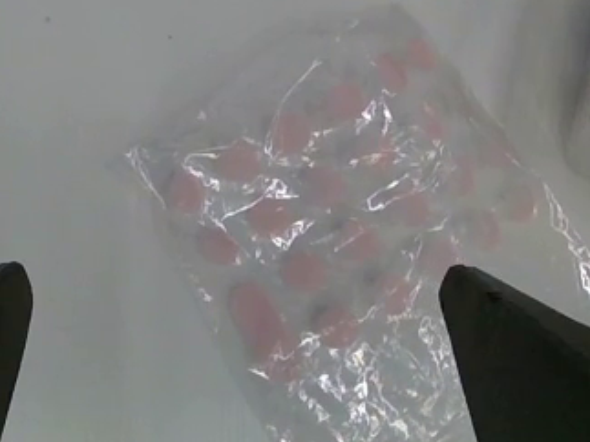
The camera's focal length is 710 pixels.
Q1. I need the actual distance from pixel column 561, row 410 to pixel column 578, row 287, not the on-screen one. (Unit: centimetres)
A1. roughly 43.3 cm

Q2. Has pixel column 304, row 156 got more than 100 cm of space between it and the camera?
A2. no

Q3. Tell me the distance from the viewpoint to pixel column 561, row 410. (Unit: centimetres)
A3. About 10.0 cm from the camera.

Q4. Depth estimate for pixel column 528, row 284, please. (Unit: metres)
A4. I'd say 0.495 m.

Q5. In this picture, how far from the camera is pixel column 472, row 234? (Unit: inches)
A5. It's about 19.5 in away.

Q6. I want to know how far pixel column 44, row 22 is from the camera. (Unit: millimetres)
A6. That's 460 mm.

